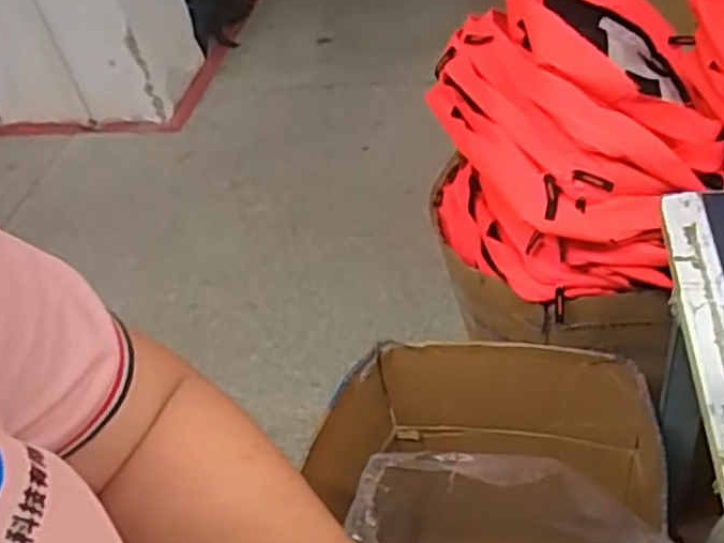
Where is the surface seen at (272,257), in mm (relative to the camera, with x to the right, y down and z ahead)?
(-234, -35, 2197)

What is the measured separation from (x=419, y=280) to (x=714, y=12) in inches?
45.95

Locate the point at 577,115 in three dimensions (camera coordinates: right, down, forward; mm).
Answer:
(244, -176, 821)

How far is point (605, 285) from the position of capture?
0.934m

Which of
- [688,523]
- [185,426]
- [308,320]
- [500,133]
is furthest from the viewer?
[308,320]

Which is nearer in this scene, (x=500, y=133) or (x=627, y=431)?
(x=500, y=133)

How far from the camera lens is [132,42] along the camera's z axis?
2.758m

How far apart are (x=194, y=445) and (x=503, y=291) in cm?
71.8

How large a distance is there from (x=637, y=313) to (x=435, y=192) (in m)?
0.419

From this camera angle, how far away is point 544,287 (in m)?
0.951

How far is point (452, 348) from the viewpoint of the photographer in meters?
0.976

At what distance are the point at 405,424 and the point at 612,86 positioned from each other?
57.6 centimetres

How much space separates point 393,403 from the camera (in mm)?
1084

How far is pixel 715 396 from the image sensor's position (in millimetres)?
480

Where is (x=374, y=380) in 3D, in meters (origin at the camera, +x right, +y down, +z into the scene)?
(0.021, 0.150, 1.027)

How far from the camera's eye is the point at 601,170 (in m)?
0.820

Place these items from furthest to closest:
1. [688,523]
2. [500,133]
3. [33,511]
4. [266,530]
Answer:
[500,133] > [688,523] > [266,530] > [33,511]

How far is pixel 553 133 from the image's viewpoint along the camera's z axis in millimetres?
835

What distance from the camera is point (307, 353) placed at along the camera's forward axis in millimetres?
1725

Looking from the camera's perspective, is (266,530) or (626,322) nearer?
(266,530)

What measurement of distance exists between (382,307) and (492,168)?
38.77 inches

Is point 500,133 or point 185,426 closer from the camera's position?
point 185,426

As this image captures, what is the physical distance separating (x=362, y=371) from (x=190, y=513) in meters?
0.638
